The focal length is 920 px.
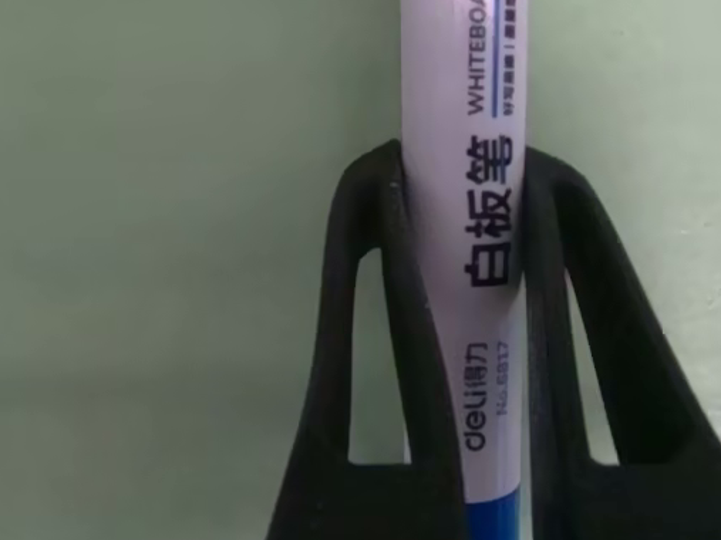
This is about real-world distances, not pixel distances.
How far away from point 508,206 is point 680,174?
0.041m

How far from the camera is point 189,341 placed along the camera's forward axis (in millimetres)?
146

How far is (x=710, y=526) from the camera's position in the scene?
0.244 ft

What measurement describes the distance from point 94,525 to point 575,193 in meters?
0.095

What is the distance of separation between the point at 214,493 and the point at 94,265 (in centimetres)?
4.1

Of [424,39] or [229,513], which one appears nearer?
[424,39]

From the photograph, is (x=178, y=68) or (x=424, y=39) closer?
(x=424, y=39)

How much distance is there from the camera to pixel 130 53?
0.453 feet

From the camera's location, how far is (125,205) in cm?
14.2

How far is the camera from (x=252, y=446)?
0.149 meters

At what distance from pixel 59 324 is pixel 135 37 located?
1.83 inches

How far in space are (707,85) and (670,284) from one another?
0.031 meters

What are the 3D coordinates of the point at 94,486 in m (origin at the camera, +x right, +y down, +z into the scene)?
(-0.043, 0.034, 0.151)

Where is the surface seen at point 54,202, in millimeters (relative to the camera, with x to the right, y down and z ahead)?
(-47, -11, 143)

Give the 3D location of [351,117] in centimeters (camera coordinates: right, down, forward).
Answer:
(-0.1, -2.3, 13.9)

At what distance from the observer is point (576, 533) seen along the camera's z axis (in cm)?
7.5

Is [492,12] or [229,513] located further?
[229,513]

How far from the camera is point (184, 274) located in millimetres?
144

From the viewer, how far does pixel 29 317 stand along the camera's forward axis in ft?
0.479

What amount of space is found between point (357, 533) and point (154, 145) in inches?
3.25

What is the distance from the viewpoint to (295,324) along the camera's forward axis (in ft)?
0.478
